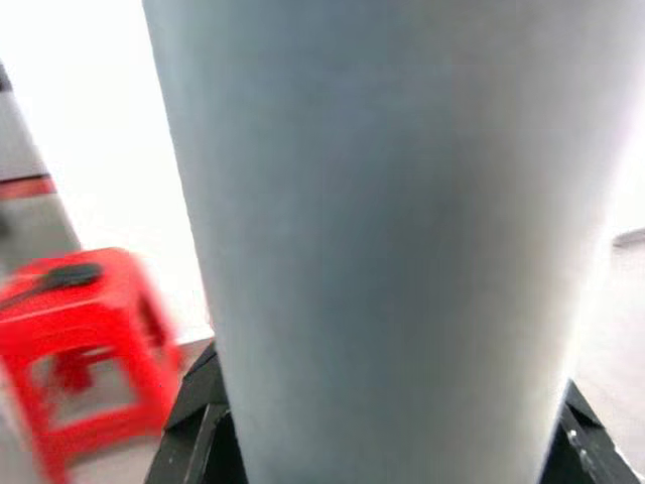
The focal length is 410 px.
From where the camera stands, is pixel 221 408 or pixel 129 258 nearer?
pixel 221 408

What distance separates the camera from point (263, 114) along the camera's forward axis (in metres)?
0.044

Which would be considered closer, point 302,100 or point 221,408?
point 302,100

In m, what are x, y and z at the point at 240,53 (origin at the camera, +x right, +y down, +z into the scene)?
(-0.009, -0.019, 0.042)

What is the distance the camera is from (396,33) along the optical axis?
41mm

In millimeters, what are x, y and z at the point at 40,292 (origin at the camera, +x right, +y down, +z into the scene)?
(-552, 111, 794)

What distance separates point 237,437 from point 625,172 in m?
0.064

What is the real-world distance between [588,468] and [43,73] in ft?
3.232

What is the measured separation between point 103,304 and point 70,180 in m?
0.292

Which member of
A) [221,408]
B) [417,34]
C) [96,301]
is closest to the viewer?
[417,34]

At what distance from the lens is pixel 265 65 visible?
0.042 m

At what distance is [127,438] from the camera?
33.90 inches

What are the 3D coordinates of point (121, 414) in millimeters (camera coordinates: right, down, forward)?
(-418, 367, 838)

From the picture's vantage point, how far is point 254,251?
49 mm

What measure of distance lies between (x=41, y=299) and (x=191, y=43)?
3.006 ft

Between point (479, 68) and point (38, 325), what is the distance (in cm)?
91.4

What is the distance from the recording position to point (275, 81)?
0.043 metres

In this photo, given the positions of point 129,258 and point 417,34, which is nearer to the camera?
point 417,34

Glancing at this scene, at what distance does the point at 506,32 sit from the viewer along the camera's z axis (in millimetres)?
42

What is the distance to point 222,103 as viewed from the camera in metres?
0.044

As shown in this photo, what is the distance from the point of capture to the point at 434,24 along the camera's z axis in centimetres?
4.2

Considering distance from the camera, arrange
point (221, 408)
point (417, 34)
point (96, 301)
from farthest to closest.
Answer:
point (96, 301) → point (221, 408) → point (417, 34)
